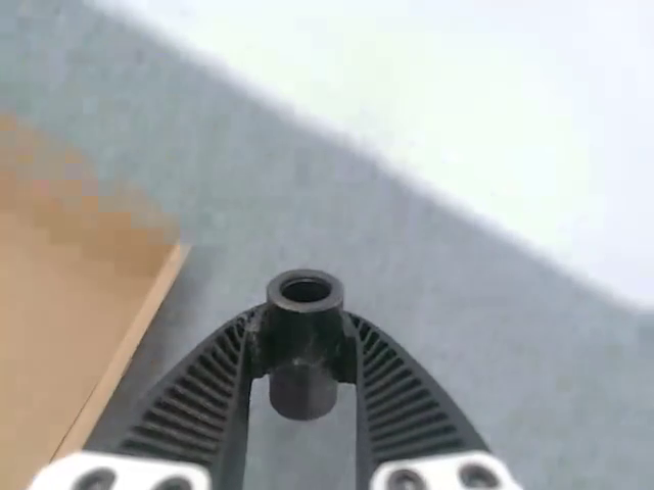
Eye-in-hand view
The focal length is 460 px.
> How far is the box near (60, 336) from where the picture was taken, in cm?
Seen from the camera, the box near (60, 336) lies at a depth of 19.9 cm.
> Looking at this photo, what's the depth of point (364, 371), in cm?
The distance from the camera to point (364, 371) is 10.1 cm.
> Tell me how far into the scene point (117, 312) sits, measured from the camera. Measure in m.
Seen from the camera, point (117, 312) lies at a depth of 0.216 m.
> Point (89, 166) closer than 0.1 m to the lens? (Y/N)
N.
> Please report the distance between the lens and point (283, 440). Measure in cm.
The estimated depth of point (283, 440) from the camera is 22.8 cm.
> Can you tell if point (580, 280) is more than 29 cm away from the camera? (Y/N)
Y.
